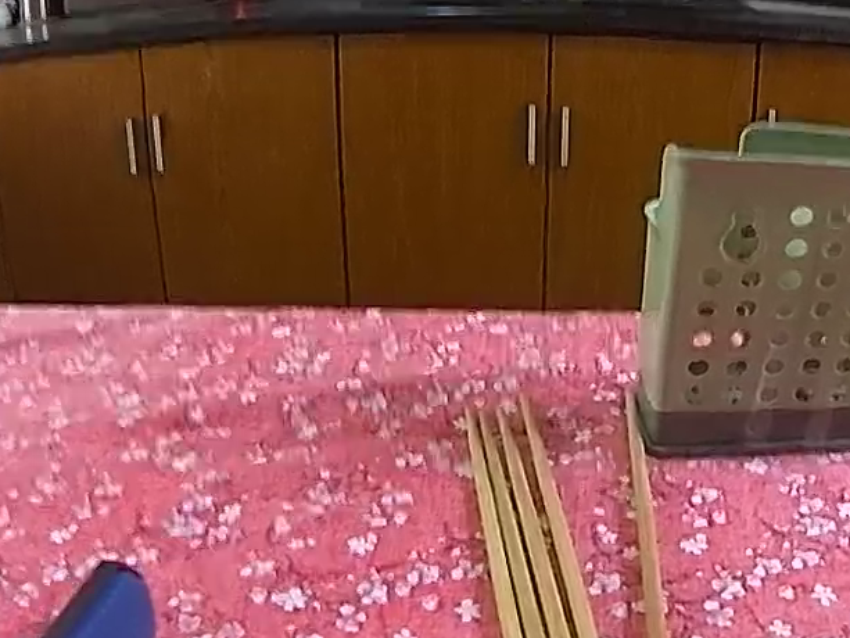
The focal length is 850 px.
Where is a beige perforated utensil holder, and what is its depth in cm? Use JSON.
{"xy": [789, 251], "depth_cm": 34.4}
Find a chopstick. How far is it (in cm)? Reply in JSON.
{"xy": [642, 490], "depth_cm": 34.7}
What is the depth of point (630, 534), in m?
0.329
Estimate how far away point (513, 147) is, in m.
1.497
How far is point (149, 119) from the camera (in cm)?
145.7
